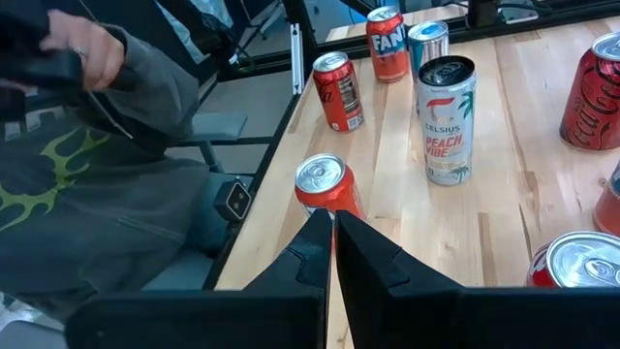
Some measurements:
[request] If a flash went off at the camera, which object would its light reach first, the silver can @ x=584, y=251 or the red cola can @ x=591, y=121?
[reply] the silver can
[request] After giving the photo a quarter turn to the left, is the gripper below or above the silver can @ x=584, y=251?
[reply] below
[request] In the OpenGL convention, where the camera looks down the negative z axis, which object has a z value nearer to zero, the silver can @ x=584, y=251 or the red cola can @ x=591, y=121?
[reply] the silver can
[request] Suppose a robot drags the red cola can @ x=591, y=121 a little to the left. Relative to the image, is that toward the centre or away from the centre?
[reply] toward the centre
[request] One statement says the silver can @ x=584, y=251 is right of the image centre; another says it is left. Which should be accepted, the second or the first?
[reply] the first
